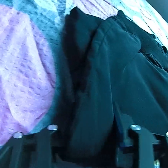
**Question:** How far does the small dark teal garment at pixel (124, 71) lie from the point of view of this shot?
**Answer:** around 156 mm

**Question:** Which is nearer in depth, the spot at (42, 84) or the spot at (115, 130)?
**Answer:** the spot at (115, 130)

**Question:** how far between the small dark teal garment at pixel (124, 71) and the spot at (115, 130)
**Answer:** around 91 mm

